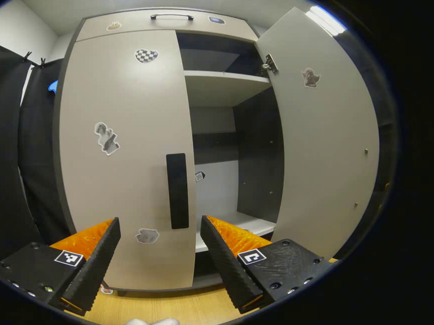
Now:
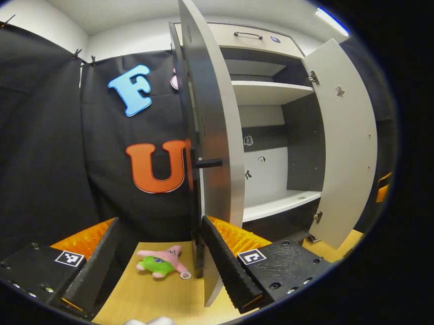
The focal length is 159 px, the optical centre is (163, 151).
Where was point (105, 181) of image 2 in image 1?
[40, 187]
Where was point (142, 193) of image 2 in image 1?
hidden
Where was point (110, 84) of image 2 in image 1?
[50, 88]
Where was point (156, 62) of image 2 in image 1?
hidden
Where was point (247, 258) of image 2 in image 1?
on the gripper
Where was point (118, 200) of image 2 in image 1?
[53, 207]
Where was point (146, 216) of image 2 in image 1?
hidden
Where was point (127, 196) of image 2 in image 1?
[60, 204]
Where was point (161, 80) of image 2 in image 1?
hidden
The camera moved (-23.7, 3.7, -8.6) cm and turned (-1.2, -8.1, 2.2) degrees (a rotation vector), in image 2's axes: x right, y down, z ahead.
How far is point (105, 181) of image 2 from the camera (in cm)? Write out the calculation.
In image 1: (40, 187)
Lens distortion: too large to triangulate
Estimated depth ≈ 83.8 cm
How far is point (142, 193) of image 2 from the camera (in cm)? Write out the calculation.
In image 1: hidden, so can't triangulate
Estimated depth ≈ 86.1 cm
